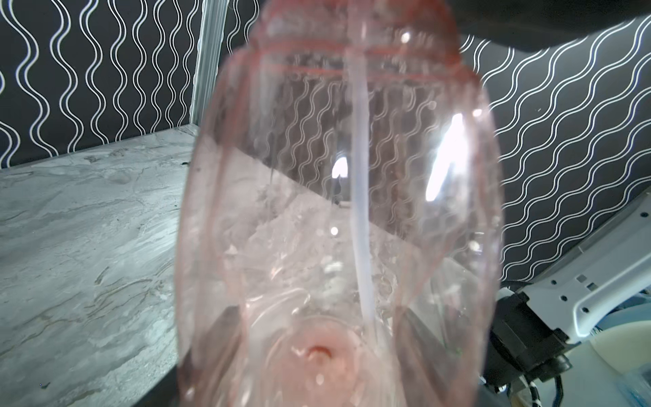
1. What depth does the camera see the point at x=124, y=190 at?
About 360mm
2. What depth does the camera see the point at x=522, y=215 at?
About 552mm
3. What depth does the camera see the point at x=79, y=233 at?
About 285mm
4. What depth does the camera see the point at x=127, y=350 at?
About 223mm
5. What depth does the camera see the point at x=157, y=205 at?
About 364mm
